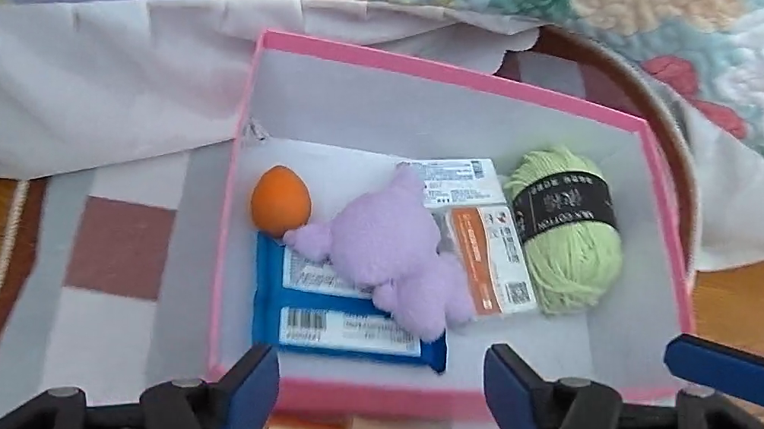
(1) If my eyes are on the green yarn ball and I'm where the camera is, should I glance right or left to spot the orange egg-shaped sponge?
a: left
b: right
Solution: a
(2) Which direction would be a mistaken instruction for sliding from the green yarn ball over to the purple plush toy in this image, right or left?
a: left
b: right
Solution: b
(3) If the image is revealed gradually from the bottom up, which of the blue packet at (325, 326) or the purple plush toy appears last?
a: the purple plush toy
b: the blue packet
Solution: a
